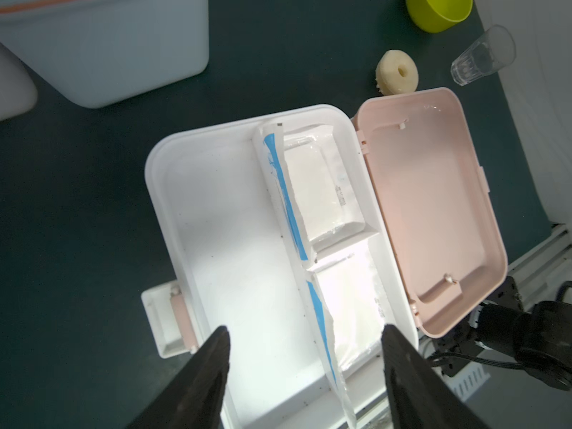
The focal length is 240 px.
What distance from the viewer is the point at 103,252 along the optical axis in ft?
0.85

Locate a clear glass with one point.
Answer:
(483, 55)

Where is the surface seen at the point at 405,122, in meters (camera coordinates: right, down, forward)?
(0.131, -0.094, 0.250)

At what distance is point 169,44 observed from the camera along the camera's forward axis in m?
0.22

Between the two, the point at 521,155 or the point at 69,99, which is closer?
the point at 69,99

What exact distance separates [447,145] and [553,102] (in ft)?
1.22

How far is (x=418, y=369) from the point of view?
69mm

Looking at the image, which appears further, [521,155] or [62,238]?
[521,155]

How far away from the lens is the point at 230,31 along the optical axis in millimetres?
309

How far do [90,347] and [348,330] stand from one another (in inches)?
9.72

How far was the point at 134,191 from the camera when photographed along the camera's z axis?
0.885 feet

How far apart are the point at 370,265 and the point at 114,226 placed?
0.26 metres

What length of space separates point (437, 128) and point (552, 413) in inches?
21.23

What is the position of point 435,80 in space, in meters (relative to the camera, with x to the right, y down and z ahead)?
(0.263, -0.219, 0.395)

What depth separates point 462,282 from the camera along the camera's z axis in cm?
25.9

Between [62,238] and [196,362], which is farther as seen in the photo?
[62,238]

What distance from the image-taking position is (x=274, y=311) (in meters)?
0.19

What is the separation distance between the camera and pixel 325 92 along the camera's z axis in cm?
33.8
